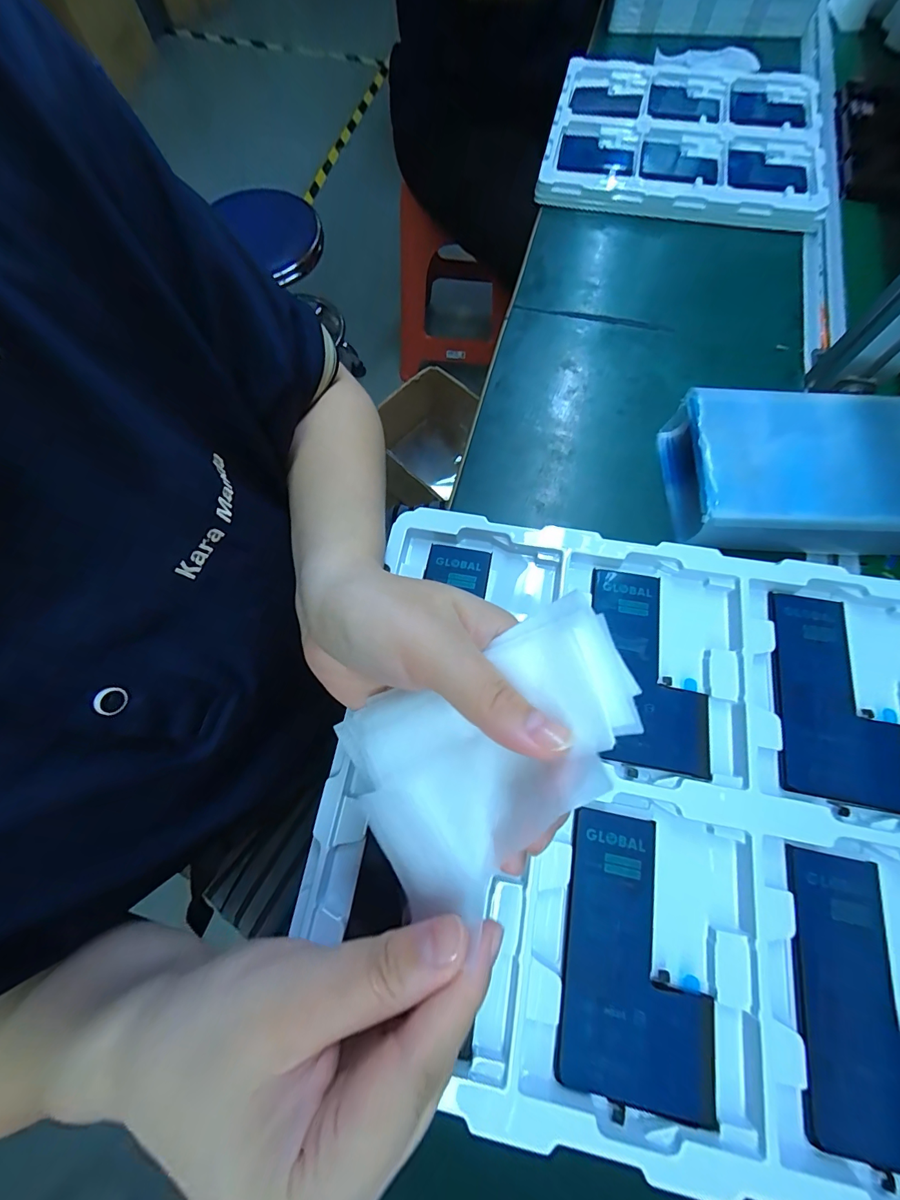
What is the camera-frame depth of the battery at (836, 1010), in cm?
18.0
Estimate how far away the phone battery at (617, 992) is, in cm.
18.9
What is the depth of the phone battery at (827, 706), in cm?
22.3
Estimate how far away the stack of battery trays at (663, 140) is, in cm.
52.2
